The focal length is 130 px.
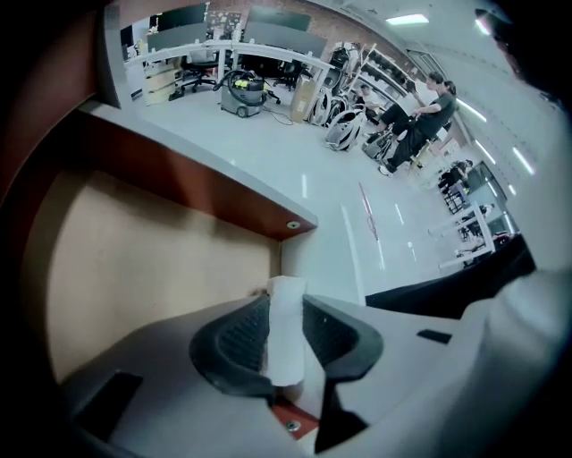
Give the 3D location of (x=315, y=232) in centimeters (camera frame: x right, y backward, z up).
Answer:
(3.2, -13.9, -0.2)

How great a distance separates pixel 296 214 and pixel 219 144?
1235 millimetres

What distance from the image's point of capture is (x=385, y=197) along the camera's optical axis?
1272 mm

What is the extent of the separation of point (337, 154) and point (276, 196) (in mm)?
1606

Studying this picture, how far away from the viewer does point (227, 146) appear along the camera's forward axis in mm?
977

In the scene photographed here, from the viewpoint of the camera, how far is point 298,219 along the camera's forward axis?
12.6cm

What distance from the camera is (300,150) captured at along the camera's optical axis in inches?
46.48

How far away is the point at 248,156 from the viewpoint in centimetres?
97.7

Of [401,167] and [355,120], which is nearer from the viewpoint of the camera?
[355,120]

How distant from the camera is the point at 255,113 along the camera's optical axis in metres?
1.240

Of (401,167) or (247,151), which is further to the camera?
(401,167)

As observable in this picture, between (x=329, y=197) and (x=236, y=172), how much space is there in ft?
3.374

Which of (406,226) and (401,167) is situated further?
(401,167)

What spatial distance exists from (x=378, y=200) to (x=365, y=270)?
791 millimetres

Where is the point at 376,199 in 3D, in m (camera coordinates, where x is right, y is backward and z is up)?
(0.933, -1.193, 0.302)

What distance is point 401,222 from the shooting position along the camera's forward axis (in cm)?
118.7

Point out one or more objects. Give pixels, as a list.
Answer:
- drawer (151, 267)

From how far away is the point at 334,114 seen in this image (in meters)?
1.442
